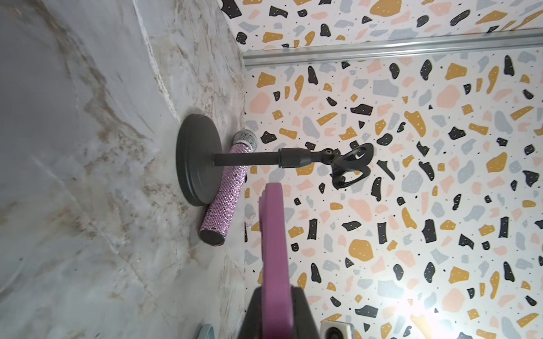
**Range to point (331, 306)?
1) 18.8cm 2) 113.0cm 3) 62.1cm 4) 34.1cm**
3

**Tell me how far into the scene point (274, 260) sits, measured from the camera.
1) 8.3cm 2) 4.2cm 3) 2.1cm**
1

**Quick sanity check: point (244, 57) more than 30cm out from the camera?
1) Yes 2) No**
1

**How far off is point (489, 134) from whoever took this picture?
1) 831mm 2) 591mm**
2

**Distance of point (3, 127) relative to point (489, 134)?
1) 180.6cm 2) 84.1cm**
2

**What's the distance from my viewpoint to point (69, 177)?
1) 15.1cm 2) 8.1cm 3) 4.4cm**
1

